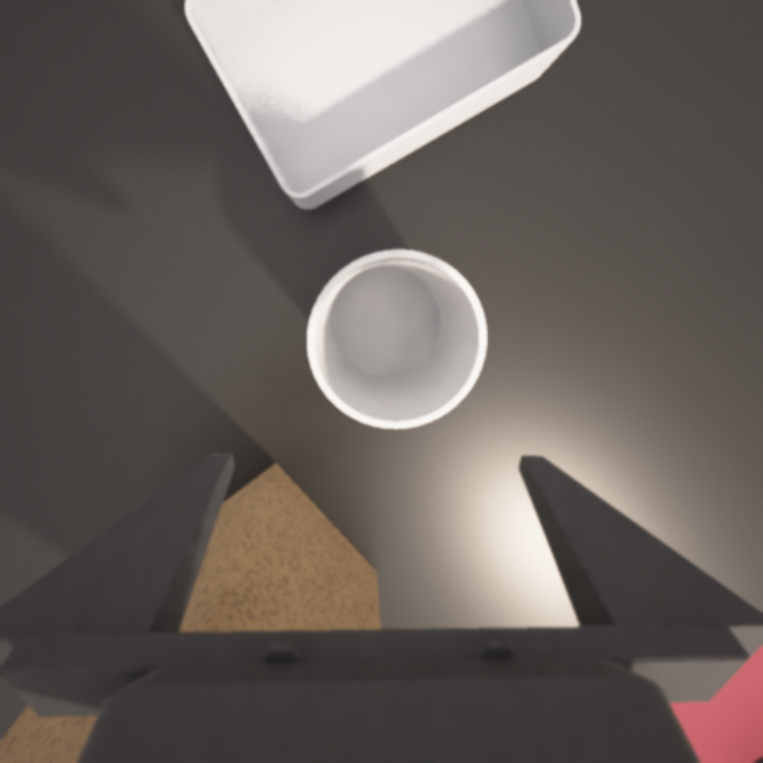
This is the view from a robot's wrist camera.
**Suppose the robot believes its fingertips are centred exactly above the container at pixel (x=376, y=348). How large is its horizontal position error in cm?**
3 centimeters

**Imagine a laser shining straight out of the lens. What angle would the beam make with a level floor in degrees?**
75°

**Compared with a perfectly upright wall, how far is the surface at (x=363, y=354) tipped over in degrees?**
90°

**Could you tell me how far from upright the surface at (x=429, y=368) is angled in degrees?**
2°

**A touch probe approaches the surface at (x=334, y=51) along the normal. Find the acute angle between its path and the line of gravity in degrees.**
0°

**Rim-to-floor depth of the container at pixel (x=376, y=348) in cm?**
6 centimeters

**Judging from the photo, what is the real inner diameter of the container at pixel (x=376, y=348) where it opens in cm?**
5 centimeters

